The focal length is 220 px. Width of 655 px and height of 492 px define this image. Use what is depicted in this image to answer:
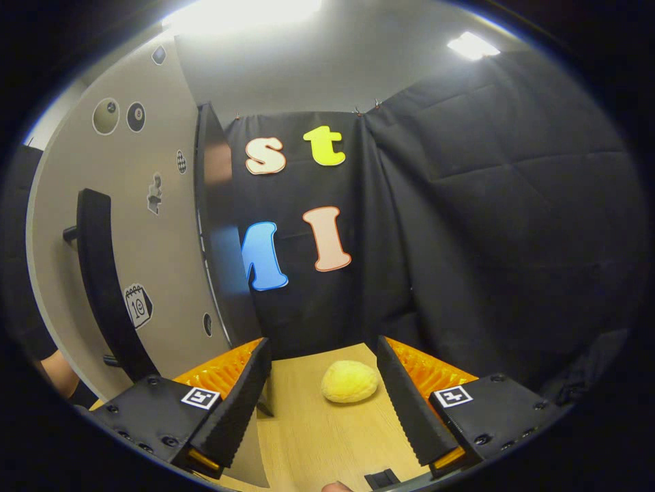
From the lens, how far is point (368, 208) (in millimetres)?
881

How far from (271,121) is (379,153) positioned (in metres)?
0.547

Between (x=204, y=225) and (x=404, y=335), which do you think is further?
(x=404, y=335)

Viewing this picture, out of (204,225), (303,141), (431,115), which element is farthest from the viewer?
(303,141)

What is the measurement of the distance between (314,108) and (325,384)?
1.344 meters

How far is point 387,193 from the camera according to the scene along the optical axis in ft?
2.877

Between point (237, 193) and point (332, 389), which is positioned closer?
point (332, 389)

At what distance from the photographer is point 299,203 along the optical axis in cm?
85.5

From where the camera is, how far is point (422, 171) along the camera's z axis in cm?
74.8

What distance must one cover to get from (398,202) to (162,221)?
0.817 meters

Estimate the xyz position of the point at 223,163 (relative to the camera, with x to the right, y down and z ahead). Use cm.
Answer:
(-27.5, -25.0, 49.6)

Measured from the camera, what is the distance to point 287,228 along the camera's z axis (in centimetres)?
83.1

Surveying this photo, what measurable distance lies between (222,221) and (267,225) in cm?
36.7

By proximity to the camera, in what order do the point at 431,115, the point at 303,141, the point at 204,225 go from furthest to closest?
the point at 303,141 → the point at 431,115 → the point at 204,225

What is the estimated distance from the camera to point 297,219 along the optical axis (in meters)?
0.845

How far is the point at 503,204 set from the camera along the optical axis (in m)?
0.491

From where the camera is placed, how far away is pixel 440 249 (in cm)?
74.4

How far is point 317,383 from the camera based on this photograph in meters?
0.548

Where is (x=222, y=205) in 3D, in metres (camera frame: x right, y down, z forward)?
(-0.244, -0.108, 0.457)

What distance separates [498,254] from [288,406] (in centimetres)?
80.0

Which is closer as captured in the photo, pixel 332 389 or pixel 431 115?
pixel 332 389

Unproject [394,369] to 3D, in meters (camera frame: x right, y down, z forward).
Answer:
(0.038, 0.077, 0.099)

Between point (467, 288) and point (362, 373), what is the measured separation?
49.0cm
